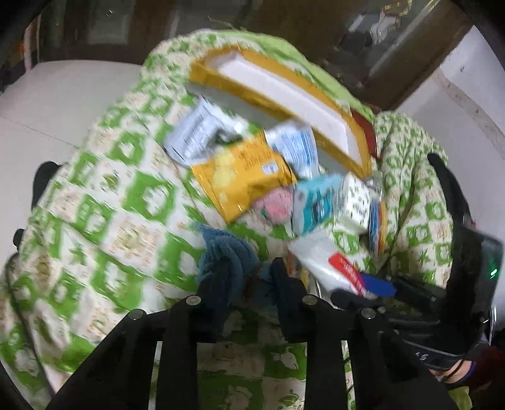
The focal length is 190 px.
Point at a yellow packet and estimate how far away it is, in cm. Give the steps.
Pixel: (240, 172)
Opposite edges: (208, 196), (276, 152)
Apparent size = √((276 − 208)² + (196 − 152)²) = 81 px
Real size ≈ 6.9 cm
Distance = focal length × real size ÷ apparent size = 190 × 6.9 ÷ 81 = 16.2 cm
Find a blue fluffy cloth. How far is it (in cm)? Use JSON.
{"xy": [223, 244], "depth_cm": 12.7}
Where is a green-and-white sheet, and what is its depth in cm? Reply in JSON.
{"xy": [111, 241], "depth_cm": 11.6}
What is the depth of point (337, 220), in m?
0.235
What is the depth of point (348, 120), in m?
0.352
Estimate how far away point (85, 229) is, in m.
0.115
